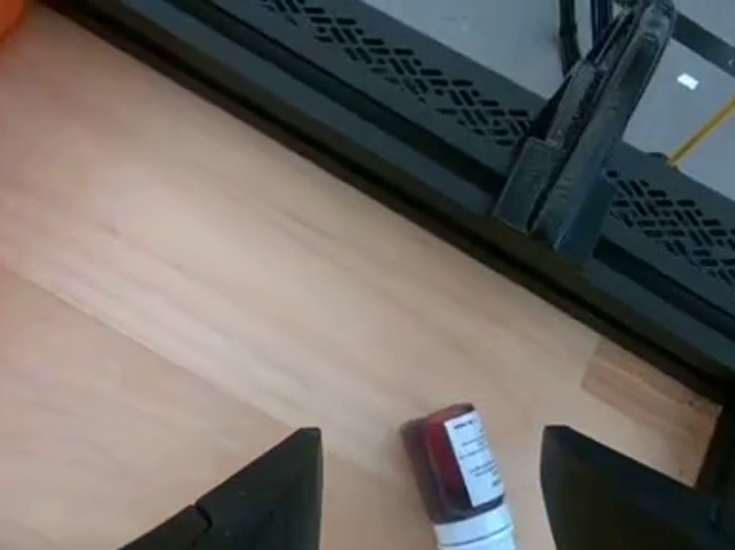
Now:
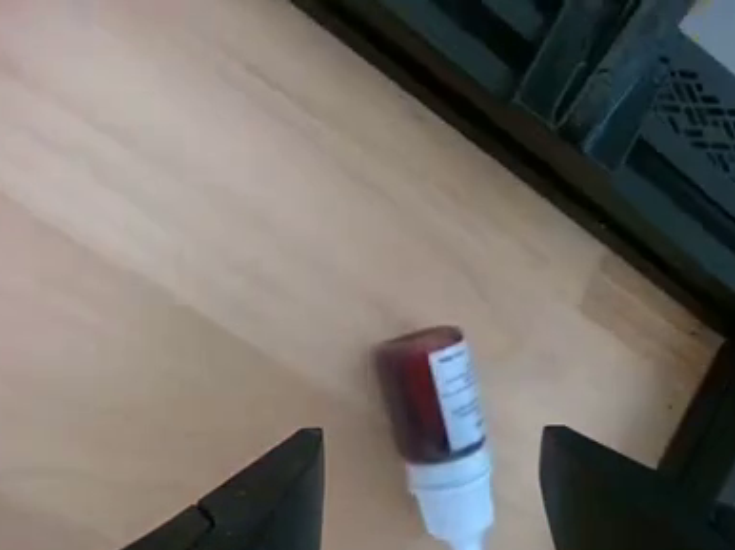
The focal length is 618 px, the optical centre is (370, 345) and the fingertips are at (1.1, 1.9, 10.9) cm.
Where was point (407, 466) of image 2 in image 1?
[435, 527]
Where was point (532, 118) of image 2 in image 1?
[509, 229]
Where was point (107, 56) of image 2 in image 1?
[179, 213]
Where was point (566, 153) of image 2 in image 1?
[545, 256]
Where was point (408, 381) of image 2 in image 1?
[429, 448]
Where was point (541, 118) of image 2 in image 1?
[516, 228]
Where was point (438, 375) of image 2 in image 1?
[454, 439]
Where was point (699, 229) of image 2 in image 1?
[669, 306]
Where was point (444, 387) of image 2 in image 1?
[460, 449]
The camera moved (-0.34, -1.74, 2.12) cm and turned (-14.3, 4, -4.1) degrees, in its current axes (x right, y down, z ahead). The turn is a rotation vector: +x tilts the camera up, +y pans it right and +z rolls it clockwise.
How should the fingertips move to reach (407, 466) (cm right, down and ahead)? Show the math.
In image 1: (435, 527)
Lens distortion: small
Corrected for the turn = (435, 527) rotated by (14.3, -4, 4.1) degrees = (383, 370)
Shift in y = 370 - 466 = -96 px
Pixels from centre = 370 - 345 = 25 px
Depth = (focal length * move down - pixels from centre * move ahead) / shift = (618 * (-1.74) - 25 * 2.12) / (-96) = (-1075.32 - 53) / (-96) = -1128.32 / (-96) = 11.8 cm
Right of the camera = (x - centre x) * depth / focal length = (407 - 370) * 11.8 / 618 = 0.7 cm
Down from the camera = (y - centre y) * depth / focal length = (466 - 345) * 11.8 / 618 = 2.3 cm
From the fingertips = (right, down, depth) - fingertips = (0.7, 2.3, 11.8) - (1.1, 1.9, 10.9) = (-0.4, 0.4, 0.9) cm
Would closing now pinch that exact spot? maybe
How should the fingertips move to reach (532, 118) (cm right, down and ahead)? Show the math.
In image 1: (509, 229)
Lens distortion: small
Corrected for the turn = (509, 229) rotated by (14.3, -4, 4.1) degrees = (488, 71)
Shift in y = 71 - 118 = -47 px
Pixels from centre = 71 - 345 = -274 px
Depth = (focal length * move down - pixels from centre * move ahead) / shift = (618 * (-1.74) - (-274) * 2.12) / (-47) = (-1075.32 - (-580.88)) / (-47) = -494.44 / (-47) = 10.5 cm
Right of the camera = (x - centre x) * depth / focal length = (532 - 370) * 10.5 / 618 = 2.8 cm
Down from the camera = (y - centre y) * depth / focal length = (118 - 345) * 10.5 / 618 = -3.9 cm
From the fingertips = (right, down, depth) - fingertips = (2.8, -3.9, 10.5) - (1.1, 1.9, 10.9) = (1.7, -5.8, -0.4) cm
Would closing now pinch that exact spot? no
